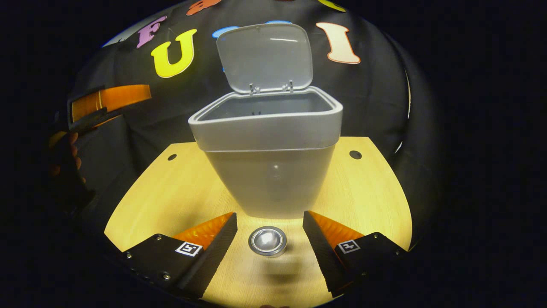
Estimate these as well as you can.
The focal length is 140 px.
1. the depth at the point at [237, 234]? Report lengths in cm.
It's about 27.8 centimeters away.
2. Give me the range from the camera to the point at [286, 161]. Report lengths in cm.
It's about 16.5 centimeters away.
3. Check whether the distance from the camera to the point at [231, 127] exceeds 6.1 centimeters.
yes
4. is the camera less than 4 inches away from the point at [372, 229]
no
